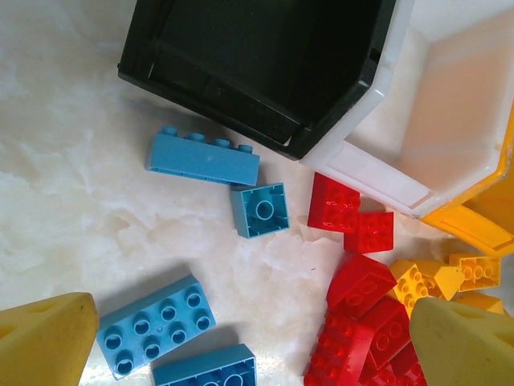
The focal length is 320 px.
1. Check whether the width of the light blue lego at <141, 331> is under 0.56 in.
nope
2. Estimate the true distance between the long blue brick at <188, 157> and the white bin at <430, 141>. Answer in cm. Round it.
20 cm
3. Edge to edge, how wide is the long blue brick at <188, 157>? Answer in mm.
21 mm
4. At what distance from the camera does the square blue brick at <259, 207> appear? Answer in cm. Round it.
22 cm
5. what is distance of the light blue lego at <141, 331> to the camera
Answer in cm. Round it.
18 cm
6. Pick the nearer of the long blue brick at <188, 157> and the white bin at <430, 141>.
the long blue brick
